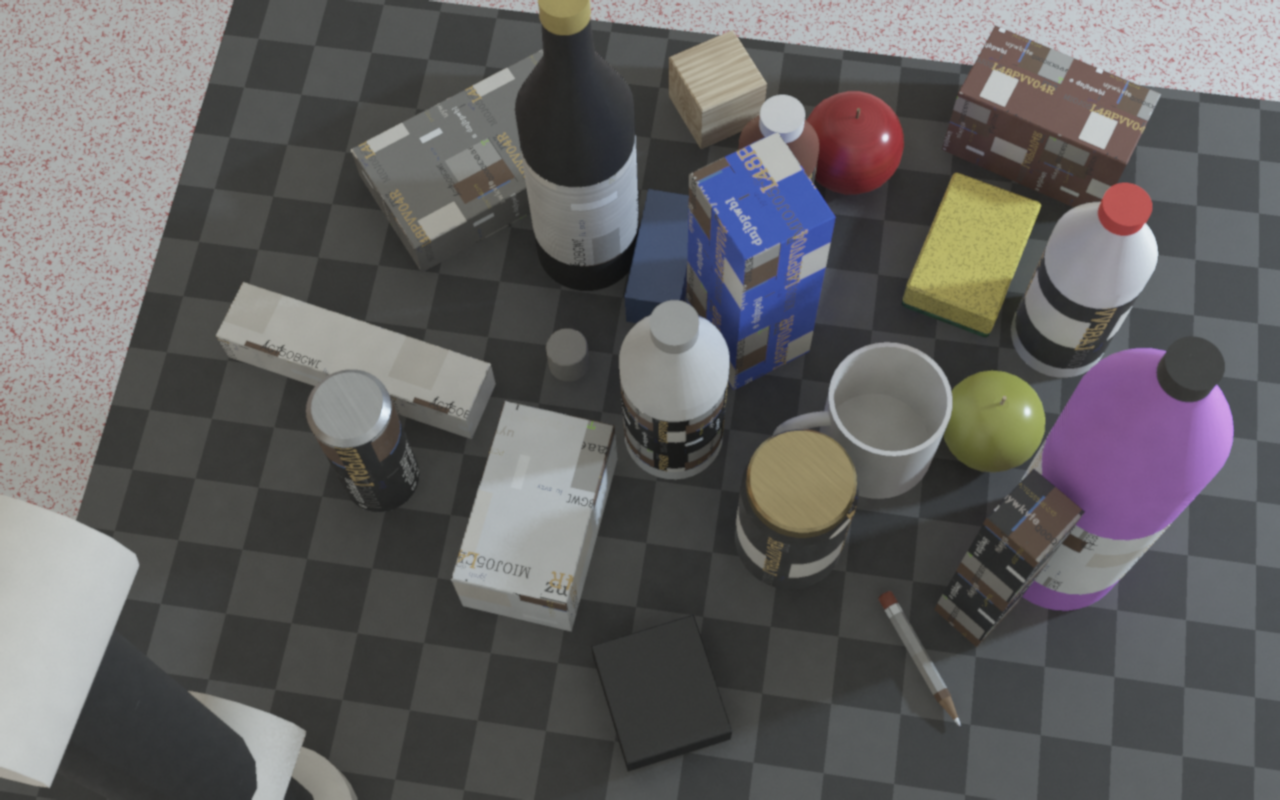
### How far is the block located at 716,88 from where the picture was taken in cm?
118.4

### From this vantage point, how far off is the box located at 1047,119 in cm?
114.0

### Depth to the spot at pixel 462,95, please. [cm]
120.2

